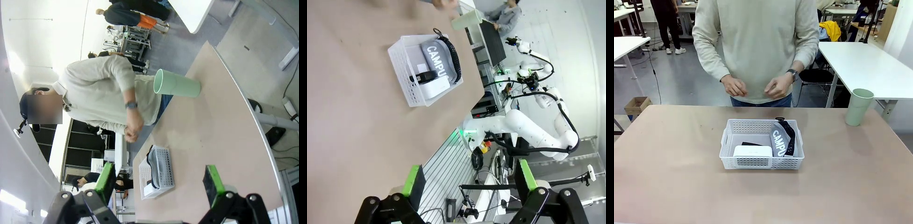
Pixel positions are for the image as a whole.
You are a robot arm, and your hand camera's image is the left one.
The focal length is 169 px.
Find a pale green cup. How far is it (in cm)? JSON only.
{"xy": [177, 84], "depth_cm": 56.0}
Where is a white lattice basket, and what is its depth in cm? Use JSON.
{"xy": [164, 170], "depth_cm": 70.8}
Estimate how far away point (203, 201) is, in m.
0.485
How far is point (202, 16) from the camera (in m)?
0.612
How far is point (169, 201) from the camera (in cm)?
69.8
